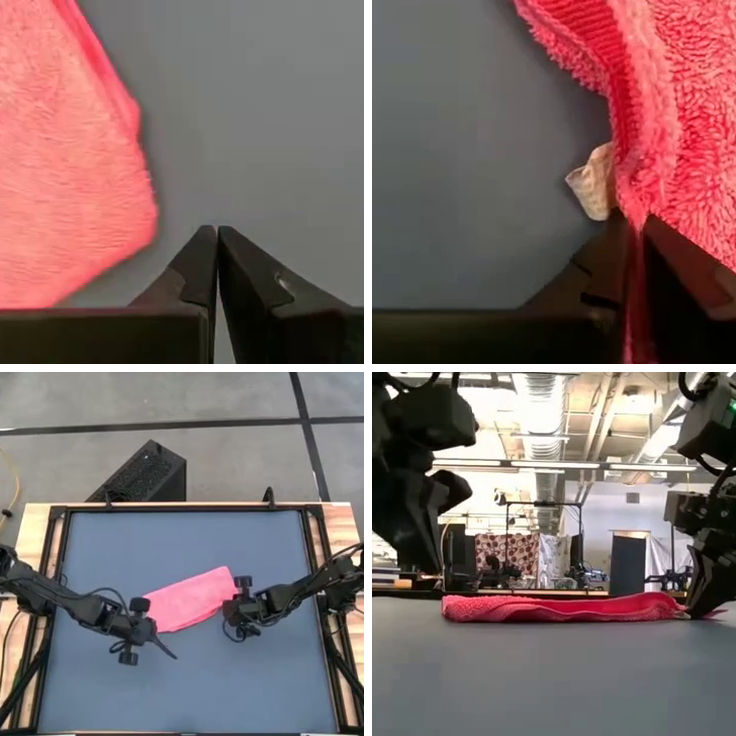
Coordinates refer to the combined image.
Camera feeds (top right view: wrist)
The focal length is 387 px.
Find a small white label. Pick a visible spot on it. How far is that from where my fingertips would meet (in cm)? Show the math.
Where the fingertips would meet: at (630, 230), depth ≈ 10.9 cm
Small white label: at (591, 193), depth ≈ 10.6 cm
Forward = object depth - fingertip depth = 10.6 - 10.9 = -0.3 cm
Right of the fingertips ≈ -1.1 cm
Down from the fingertips ≈ -1.1 cm
Distance = √(forward² + right² + down²) = √((-0.3)² + (-1.1)² + (-1.1)²) = 1.6 cm
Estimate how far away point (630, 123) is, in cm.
10.7
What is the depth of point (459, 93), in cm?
10.3
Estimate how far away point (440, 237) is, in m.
0.099
